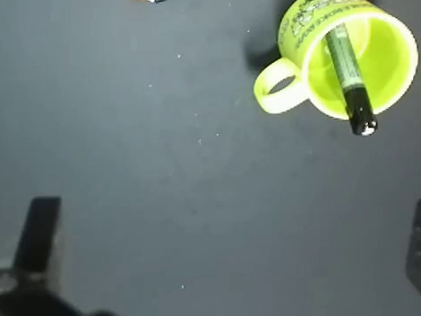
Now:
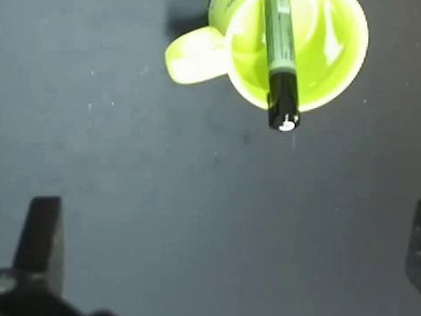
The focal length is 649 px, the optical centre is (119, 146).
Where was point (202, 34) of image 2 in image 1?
[279, 65]
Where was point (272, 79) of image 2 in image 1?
[347, 94]
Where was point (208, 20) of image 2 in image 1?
[280, 53]
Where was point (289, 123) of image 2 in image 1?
[369, 129]
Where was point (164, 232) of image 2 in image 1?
[280, 225]
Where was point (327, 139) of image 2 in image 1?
[402, 119]
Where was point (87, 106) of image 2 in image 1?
[195, 141]
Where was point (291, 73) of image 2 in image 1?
[362, 88]
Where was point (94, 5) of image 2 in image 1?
[184, 63]
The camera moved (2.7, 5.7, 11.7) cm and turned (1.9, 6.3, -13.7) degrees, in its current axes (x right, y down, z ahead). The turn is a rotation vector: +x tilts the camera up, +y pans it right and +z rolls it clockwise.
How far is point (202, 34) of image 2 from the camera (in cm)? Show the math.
Match in image 1: (279, 65)
Lens distortion: small
Corrected for the turn = (279, 65) rotated by (-1.9, -6.3, 13.7) degrees = (217, 119)
Disparity in y = 119 - 34 = 85 px
Pixels from centre = 119 - 146 = -27 px
Depth = (focal length * move down - pixels from centre * move ahead) / disparity = (649 * 5.7 - (-27) * 11.7) / 85 = (3699.3 - (-315.9)) / 85 = 4015.2 / 85 = 47.2 cm
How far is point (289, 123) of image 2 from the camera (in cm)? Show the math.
Match in image 1: (369, 129)
Lens distortion: small
Corrected for the turn = (369, 129) rotated by (-1.9, -6.3, 13.7) degrees = (285, 200)
Disparity in y = 200 - 123 = 77 px
Pixels from centre = 200 - 146 = 54 px
Depth = (focal length * move down - pixels from centre * move ahead) / disparity = (649 * 5.7 - 54 * 11.7) / 77 = (3699.3 - 631.8) / 77 = 3067.5 / 77 = 39.8 cm
